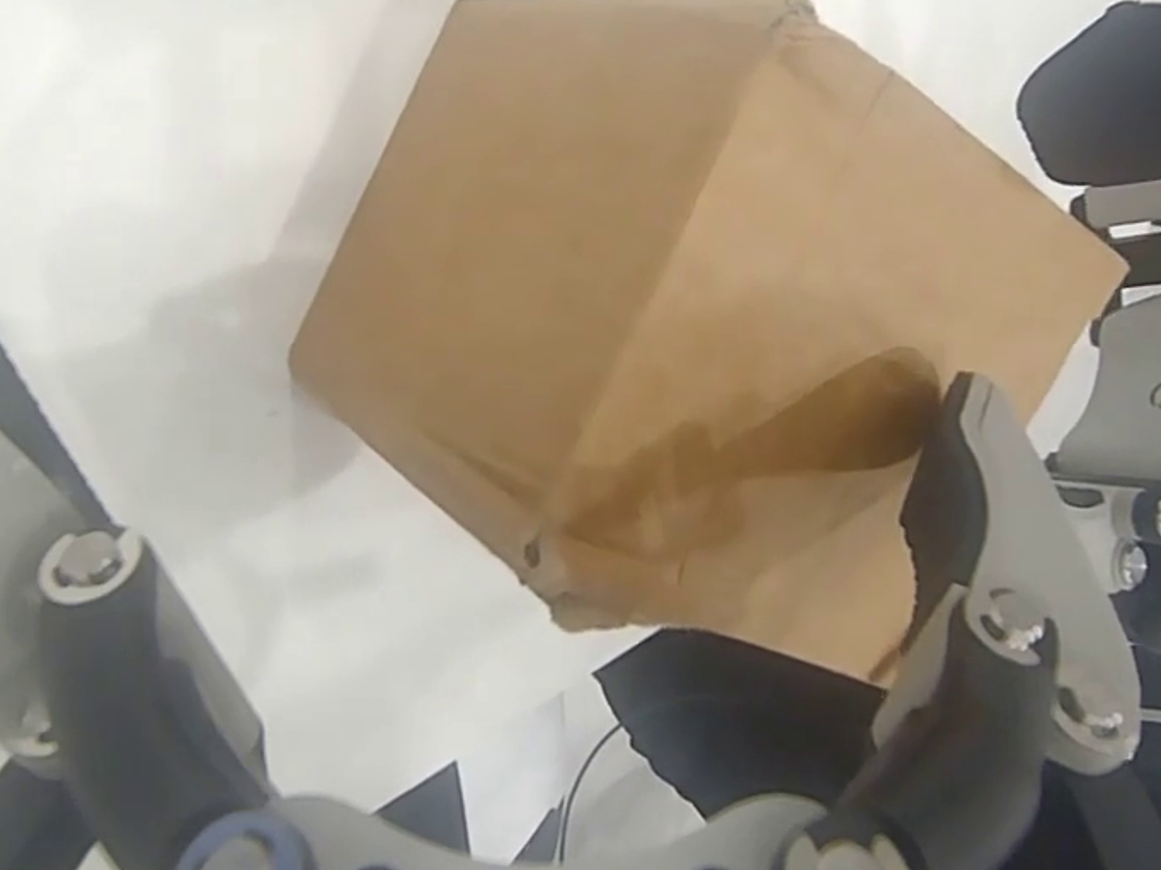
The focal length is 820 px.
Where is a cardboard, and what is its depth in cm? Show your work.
Position in the image: (663, 278)
Opposite edges: (529, 585), (847, 39)
Apparent size = sqrt((847 - 529)^2 + (585 - 39)^2) = 632 px
Actual size ≈ 7.9 cm
Distance = focal length * actual size / apparent size = 820 * 7.9 / 632 = 10.2 cm
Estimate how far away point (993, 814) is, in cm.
6.6
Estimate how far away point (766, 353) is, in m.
0.109
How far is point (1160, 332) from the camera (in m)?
0.197
